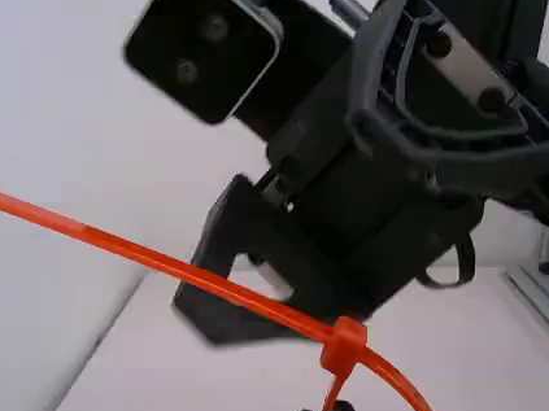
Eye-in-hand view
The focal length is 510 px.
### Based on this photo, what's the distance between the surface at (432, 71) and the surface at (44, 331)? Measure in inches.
about 24.7 in

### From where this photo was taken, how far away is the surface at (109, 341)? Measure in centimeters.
about 76.9 cm

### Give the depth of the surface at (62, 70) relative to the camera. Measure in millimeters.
about 742 mm

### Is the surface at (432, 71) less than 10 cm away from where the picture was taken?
no

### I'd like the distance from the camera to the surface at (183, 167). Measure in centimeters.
about 95.3 cm

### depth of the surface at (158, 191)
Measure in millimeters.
about 969 mm

